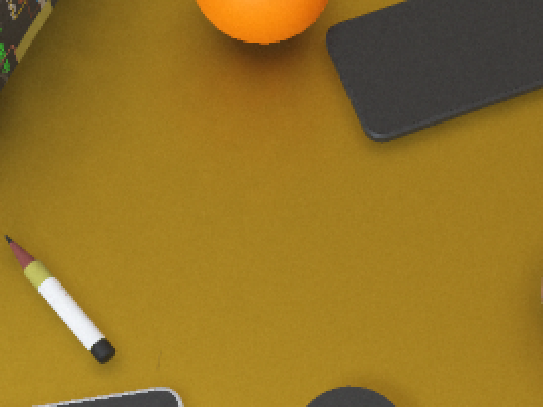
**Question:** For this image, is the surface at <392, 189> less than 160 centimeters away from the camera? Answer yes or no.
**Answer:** yes

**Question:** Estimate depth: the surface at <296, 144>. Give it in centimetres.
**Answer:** approx. 98.1 centimeters

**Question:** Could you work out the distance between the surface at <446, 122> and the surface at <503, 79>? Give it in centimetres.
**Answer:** approx. 3.8 centimeters

